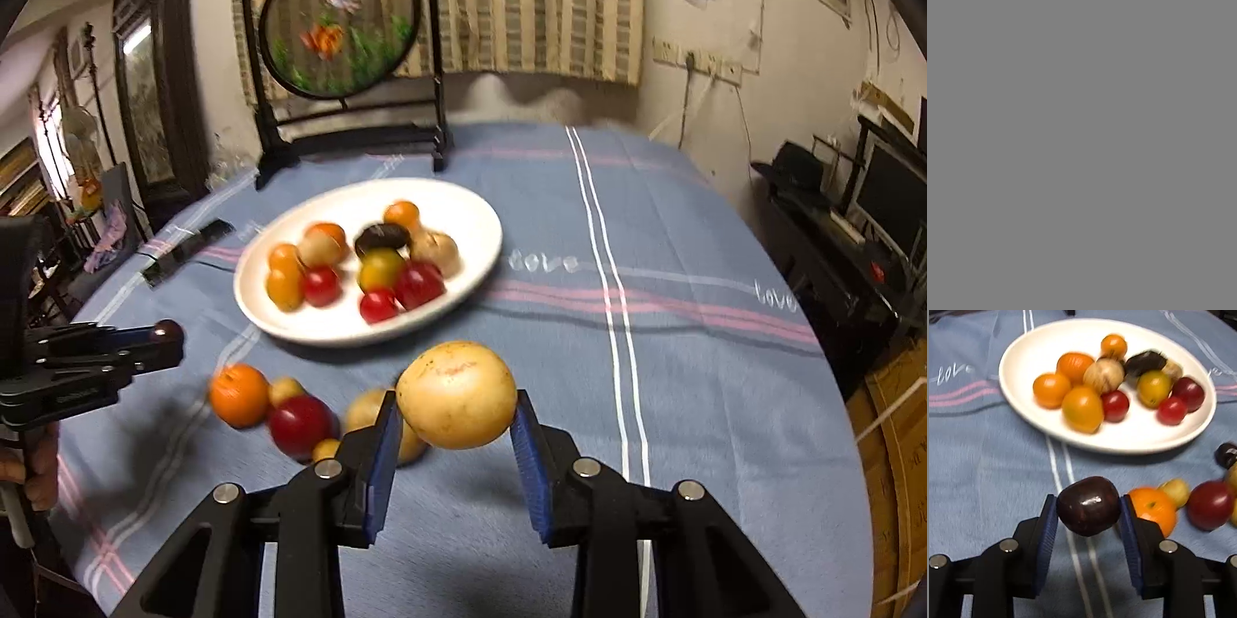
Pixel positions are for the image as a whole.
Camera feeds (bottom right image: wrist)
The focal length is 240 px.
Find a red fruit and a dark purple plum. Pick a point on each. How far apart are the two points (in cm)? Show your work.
Red fruit: pixel (1210, 504), depth ≈ 16.1 cm
Dark purple plum: pixel (1088, 505), depth ≈ 10.7 cm
Offset across the image ≈ 9.6 cm
Depth offset = 16.1 - 10.7 = 5.4 cm
Distance = √(offset across the image² + depth offset²) = √(9.6² + 5.4²) = 11.0 cm
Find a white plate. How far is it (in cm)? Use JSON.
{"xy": [1025, 387], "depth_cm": 25.8}
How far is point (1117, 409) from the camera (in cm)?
22.8
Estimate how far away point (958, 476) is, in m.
0.189
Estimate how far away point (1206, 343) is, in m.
0.405
